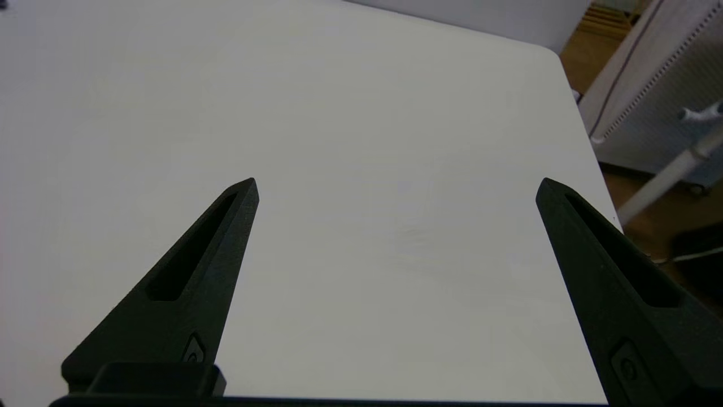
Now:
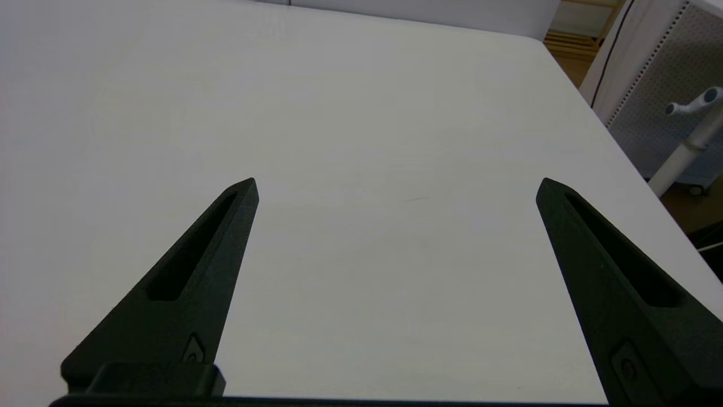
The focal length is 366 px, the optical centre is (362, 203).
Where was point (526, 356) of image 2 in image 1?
[476, 374]
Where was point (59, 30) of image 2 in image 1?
[92, 16]
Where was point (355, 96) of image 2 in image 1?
[365, 109]
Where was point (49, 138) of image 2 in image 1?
[94, 142]
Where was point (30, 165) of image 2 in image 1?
[81, 170]
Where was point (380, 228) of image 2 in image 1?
[374, 251]
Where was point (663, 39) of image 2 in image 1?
[691, 38]
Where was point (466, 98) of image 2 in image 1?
[469, 116]
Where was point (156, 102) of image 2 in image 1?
[184, 107]
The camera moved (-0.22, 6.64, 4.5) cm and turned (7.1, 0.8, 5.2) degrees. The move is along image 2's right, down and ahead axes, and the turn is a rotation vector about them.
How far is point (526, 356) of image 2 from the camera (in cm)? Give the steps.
Match in image 1: (476, 374)
Lens distortion: small
Corrected for the turn = (476, 374) rotated by (-7.1, -0.8, -5.2) degrees = (496, 420)
Parallax in y = 420 - 356 = 64 px
Pixels from centre = 420 - 203 = 217 px
Depth = (focal length * move down - pixels from centre * move ahead) / parallax = (366 * 6.64 - 217 * 4.5) / 64 = (2430.24 - 976.5) / 64 = 1453.74 / 64 = 22.7 cm
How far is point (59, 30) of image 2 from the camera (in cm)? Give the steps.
Match in image 1: (92, 16)
Lens distortion: small
Corrected for the turn = (92, 16) rotated by (-7.1, -0.8, -5.2) degrees = (84, 92)
Parallax in y = 92 - 30 = 62 px
Pixels from centre = 92 - 203 = -111 px
Depth = (focal length * move down - pixels from centre * move ahead) / parallax = (366 * 6.64 - (-111) * 4.5) / 62 = (2430.24 - (-499.5)) / 62 = 2929.74 / 62 = 47.3 cm
